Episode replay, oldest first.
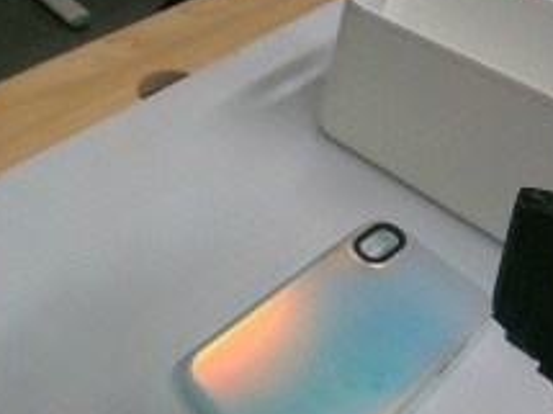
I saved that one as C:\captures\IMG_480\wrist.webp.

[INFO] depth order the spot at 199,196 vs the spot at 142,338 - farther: the spot at 199,196
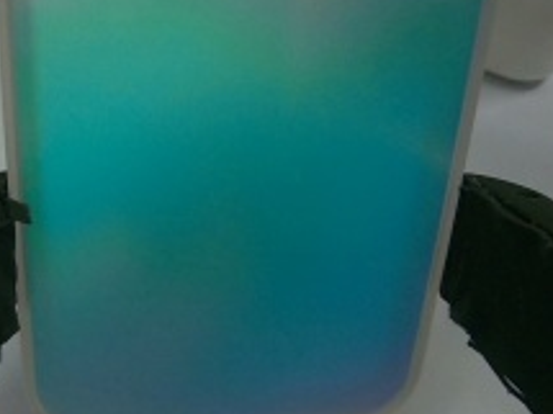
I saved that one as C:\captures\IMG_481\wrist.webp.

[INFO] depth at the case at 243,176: 92 mm
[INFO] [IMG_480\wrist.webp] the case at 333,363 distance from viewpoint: 263 mm
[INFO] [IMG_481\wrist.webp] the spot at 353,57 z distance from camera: 88 mm
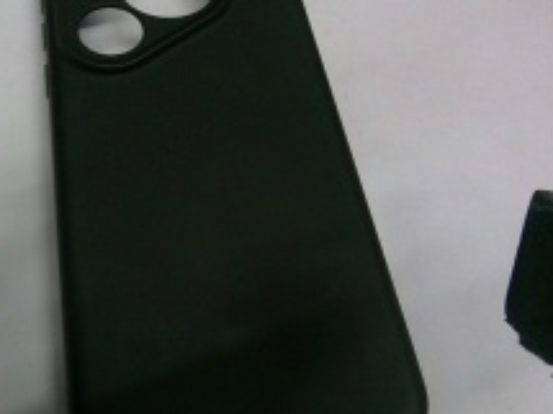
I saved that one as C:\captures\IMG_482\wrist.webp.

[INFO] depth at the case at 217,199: 135 mm
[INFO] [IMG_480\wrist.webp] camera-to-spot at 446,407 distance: 262 mm
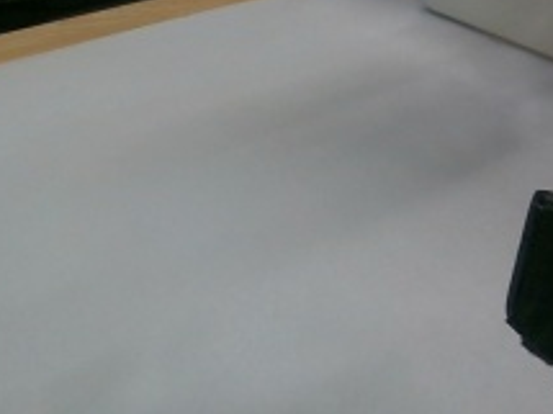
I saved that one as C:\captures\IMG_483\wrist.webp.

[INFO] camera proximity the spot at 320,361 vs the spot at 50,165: the spot at 320,361
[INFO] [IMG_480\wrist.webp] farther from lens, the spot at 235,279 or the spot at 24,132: the spot at 24,132
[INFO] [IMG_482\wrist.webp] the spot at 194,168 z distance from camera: 137 mm
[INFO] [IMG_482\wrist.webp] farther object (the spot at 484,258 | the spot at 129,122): the spot at 484,258
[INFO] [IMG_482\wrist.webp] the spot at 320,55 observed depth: 174 mm
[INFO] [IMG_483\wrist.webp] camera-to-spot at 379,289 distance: 253 mm
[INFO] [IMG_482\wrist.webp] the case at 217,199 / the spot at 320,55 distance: 66 mm
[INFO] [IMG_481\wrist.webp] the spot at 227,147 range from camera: 90 mm
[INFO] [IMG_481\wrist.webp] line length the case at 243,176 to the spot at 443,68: 35 mm
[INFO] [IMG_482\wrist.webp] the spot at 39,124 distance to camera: 142 mm
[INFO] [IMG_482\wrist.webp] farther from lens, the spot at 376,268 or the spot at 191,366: the spot at 376,268
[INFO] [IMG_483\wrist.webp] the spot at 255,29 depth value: 446 mm
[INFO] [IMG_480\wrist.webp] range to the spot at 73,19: 1450 mm
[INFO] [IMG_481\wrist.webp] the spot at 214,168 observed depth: 91 mm
